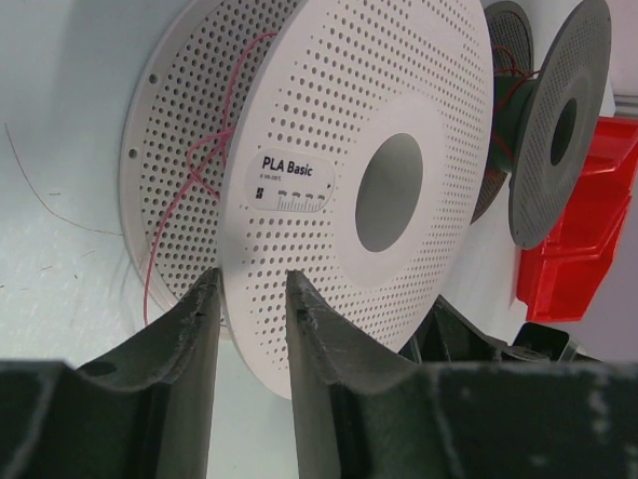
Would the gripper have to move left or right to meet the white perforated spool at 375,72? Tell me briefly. Right, no doubt.
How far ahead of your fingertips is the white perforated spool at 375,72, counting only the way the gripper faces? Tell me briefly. Close to 72 millimeters.
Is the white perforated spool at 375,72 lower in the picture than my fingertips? No.
